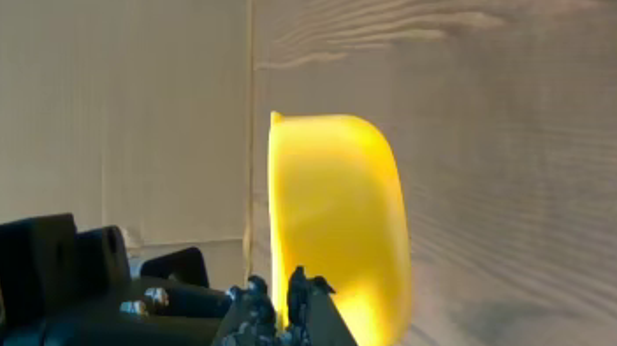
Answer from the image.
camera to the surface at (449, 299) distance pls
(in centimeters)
46.4
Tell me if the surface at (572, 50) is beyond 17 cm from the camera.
Yes
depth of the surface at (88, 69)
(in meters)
0.760
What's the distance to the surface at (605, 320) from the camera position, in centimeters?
34.0
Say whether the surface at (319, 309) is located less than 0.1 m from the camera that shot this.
Yes
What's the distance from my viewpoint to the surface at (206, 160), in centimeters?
84.8
